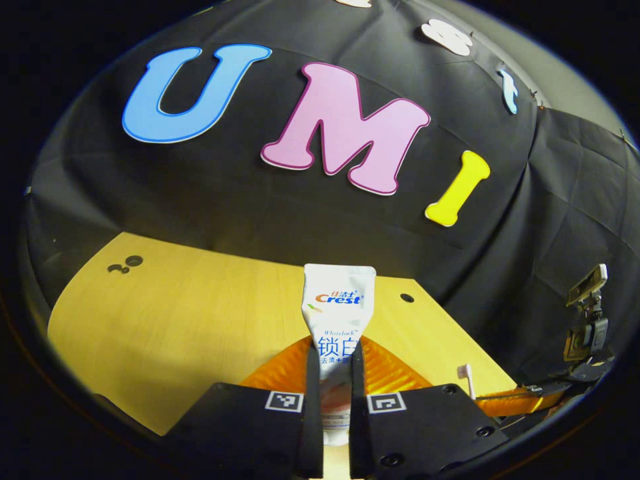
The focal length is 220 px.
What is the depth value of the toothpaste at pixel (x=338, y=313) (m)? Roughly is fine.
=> 0.13 m
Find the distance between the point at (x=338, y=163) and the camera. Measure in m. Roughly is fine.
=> 0.46 m
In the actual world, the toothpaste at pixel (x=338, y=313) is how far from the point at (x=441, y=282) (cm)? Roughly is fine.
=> 84 cm
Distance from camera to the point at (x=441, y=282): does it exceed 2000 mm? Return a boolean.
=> false
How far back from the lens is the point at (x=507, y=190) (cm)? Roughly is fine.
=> 59 cm
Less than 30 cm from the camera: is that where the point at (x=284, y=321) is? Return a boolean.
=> false
